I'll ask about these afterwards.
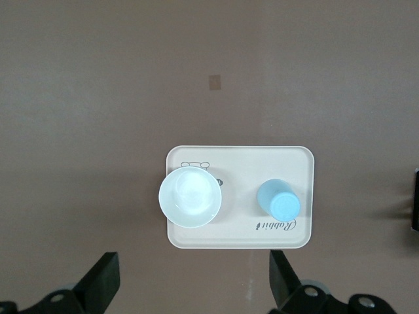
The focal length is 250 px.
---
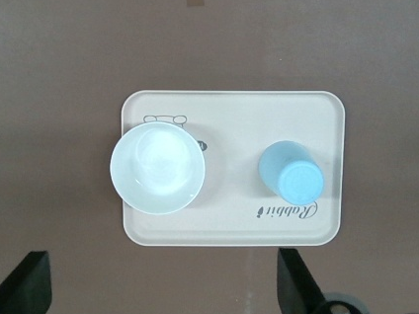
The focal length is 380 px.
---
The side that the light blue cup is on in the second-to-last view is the right.
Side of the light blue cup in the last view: right.
